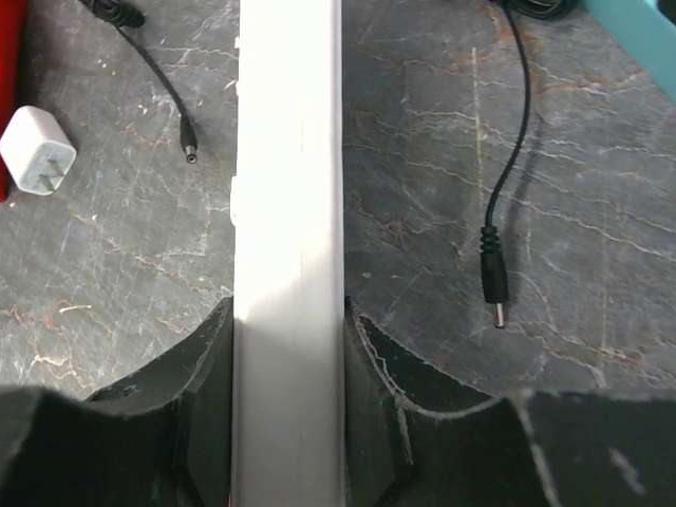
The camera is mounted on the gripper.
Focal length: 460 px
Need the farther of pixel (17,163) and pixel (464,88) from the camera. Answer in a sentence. My answer is pixel (17,163).
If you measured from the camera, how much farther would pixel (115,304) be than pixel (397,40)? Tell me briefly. Estimated 0.061 metres.
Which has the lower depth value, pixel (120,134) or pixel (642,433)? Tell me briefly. Looks like pixel (642,433).
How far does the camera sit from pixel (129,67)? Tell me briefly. 0.277 metres or so.
